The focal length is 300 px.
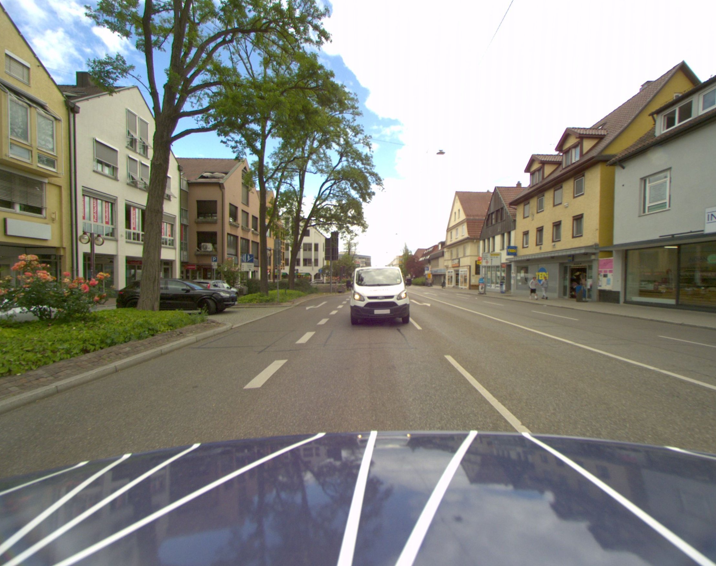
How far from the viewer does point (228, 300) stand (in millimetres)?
14100

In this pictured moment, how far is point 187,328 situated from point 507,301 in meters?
20.7

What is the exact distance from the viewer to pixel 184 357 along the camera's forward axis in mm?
6911

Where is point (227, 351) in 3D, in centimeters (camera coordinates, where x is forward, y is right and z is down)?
(731, -312, 164)

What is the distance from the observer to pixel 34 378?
15.7ft

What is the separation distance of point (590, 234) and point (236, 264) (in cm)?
2834

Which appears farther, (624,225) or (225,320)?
(624,225)

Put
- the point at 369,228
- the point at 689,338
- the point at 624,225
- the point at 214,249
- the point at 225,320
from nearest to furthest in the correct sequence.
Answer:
the point at 689,338 → the point at 225,320 → the point at 624,225 → the point at 369,228 → the point at 214,249

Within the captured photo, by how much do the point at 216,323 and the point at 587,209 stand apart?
22.3m

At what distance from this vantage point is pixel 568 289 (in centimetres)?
2045

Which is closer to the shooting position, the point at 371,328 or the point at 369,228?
the point at 371,328

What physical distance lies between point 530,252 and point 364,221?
1478cm

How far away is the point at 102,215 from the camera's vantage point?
67.9 ft

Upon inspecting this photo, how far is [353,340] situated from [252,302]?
11736mm

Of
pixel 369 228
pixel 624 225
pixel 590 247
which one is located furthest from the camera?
pixel 369 228

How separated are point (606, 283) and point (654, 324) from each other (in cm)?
755

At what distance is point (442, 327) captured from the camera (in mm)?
9617

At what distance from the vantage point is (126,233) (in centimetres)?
2263

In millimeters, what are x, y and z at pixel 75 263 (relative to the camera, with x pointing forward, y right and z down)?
(18644, -16779, -1165)

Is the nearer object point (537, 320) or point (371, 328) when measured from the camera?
point (371, 328)

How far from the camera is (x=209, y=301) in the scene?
14236 mm

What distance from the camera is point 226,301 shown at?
14223 millimetres

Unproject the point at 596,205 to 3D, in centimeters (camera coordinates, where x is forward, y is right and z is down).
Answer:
(1750, 1482, -481)
